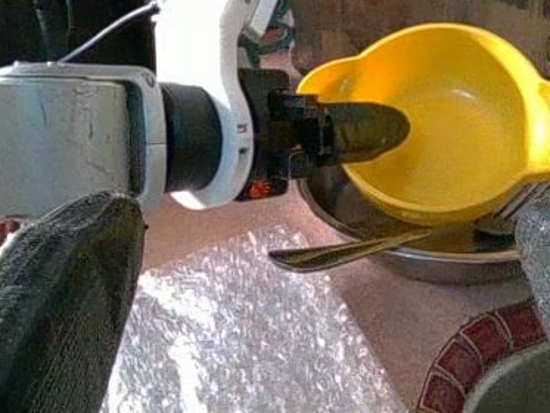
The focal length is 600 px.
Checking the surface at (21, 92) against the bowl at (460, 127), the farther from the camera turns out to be the bowl at (460, 127).
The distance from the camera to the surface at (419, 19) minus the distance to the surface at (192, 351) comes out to 185 millimetres.
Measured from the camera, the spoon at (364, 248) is 254 millimetres away.
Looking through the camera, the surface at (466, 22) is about 413 millimetres away.
